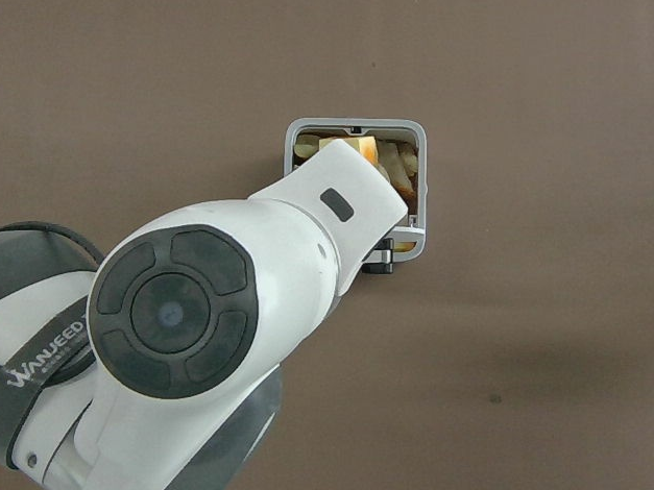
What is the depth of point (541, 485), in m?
0.842
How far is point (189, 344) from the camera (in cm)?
28.8
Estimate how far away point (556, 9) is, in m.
0.920
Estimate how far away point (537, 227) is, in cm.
88.2
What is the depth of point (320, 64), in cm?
90.2
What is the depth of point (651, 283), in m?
0.873
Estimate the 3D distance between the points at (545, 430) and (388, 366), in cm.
20.0
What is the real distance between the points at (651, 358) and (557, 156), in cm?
26.6
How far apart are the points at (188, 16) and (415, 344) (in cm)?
50.1
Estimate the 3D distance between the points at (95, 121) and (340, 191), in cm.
56.8
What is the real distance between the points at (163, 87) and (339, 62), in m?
0.223
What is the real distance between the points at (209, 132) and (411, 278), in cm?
30.9
